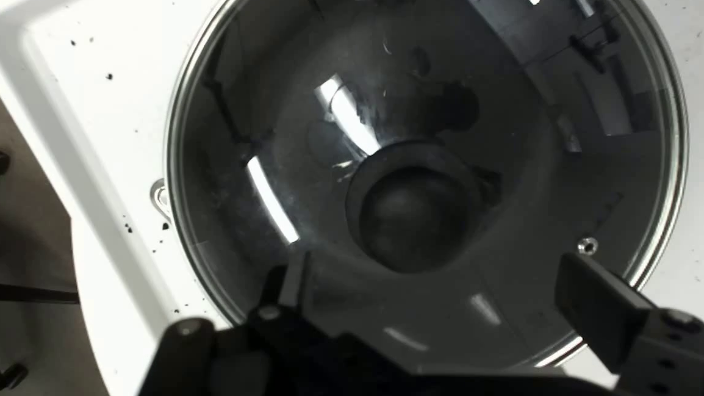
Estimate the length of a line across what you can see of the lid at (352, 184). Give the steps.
Real size: about 26.8 cm
Opposite edges: (168, 184), (682, 184)
Apparent size = 682 - 168 = 514 px
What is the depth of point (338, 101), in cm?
31.8
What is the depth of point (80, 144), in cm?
35.8
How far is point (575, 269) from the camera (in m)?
0.149
